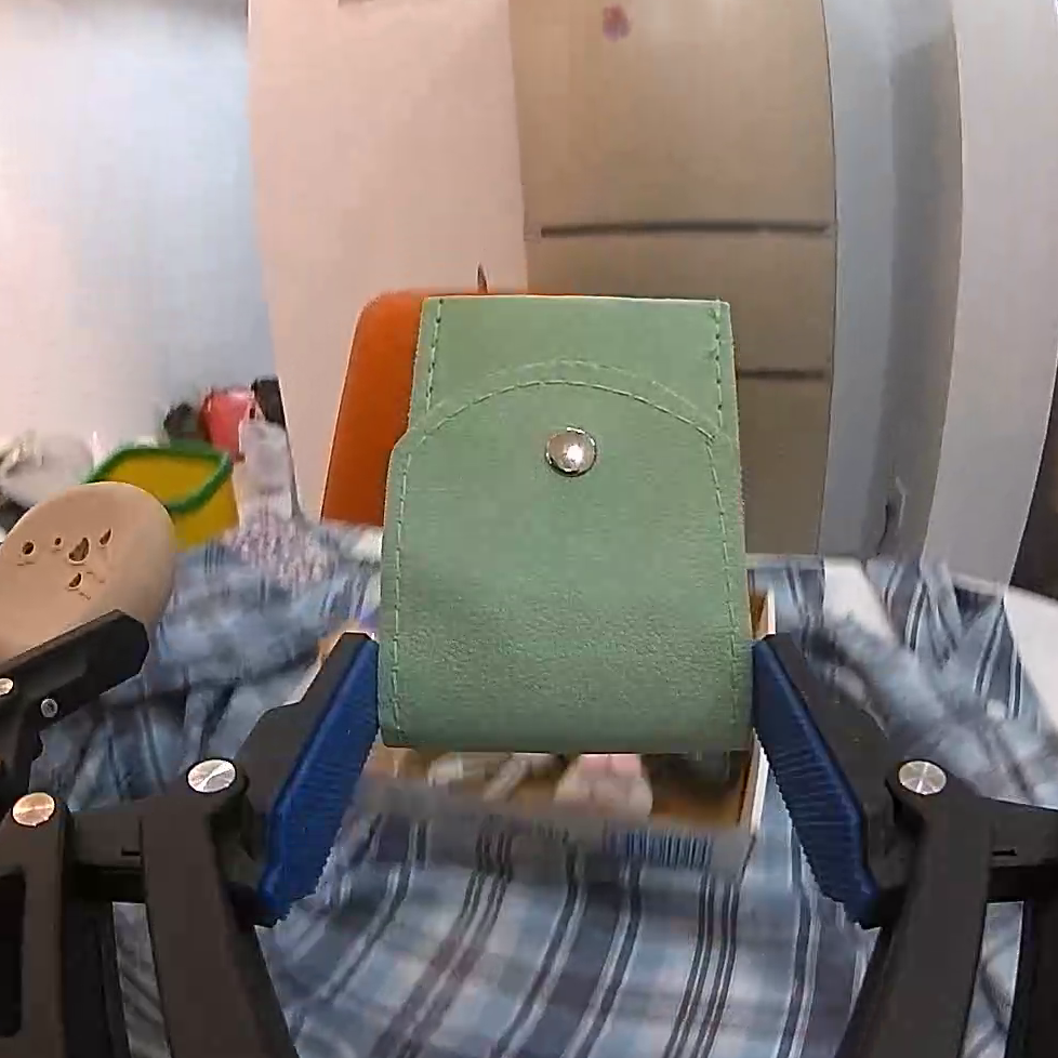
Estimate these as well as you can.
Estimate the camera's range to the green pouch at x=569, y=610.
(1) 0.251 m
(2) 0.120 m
(2) 0.120 m
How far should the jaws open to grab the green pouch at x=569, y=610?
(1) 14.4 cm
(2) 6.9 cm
(2) 6.9 cm
